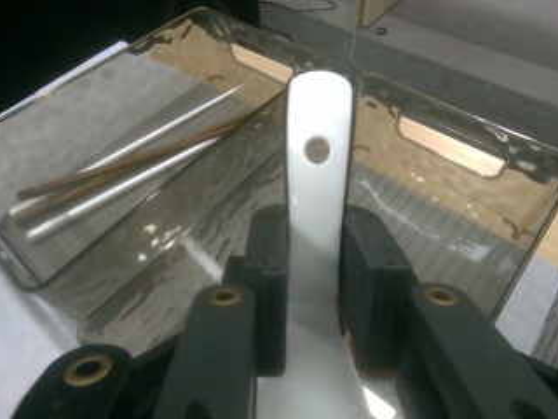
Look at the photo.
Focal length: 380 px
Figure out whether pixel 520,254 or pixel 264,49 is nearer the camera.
Pixel 520,254 is closer.

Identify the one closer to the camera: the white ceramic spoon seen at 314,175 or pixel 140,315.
The white ceramic spoon seen at 314,175 is nearer.

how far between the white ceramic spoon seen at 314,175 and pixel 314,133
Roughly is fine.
Looks like 1 cm.

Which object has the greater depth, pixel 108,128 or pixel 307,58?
I'd go with pixel 108,128.

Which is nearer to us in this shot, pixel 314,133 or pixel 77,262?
Pixel 314,133 sits closer.

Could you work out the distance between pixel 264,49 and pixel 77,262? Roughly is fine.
I'd say 24 cm.

